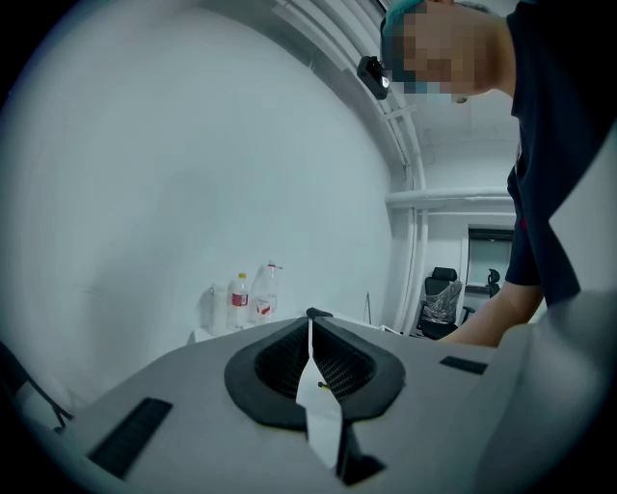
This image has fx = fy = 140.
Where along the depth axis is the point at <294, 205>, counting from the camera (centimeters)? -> Depth: 79.8 centimeters.
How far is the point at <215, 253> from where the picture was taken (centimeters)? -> About 52.6 centimeters.
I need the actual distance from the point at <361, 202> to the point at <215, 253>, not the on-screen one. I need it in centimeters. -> I get 129.8 centimeters.
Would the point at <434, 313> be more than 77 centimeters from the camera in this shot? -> Yes.
